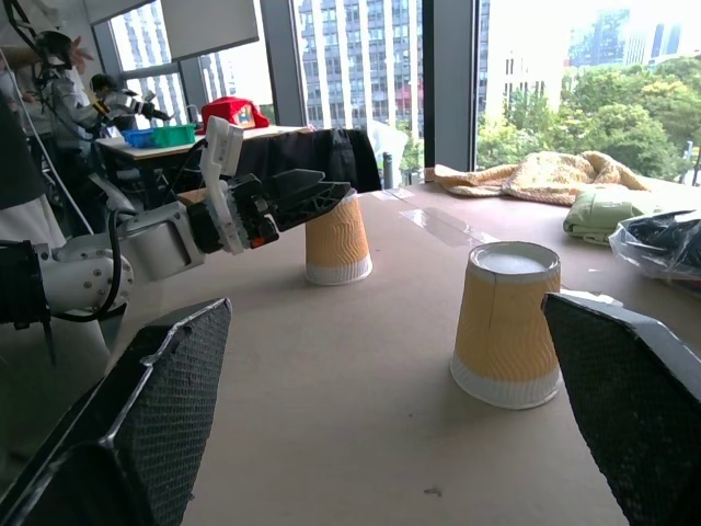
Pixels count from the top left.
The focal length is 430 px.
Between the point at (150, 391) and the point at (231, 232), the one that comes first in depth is the point at (150, 391).
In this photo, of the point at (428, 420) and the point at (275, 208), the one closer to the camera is the point at (428, 420).
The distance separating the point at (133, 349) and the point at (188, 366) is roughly 1.1 centimeters.
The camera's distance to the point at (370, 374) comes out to 30.2 centimeters.
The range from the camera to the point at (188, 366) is 7.8 centimeters.
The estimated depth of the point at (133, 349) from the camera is 7.1 centimeters.
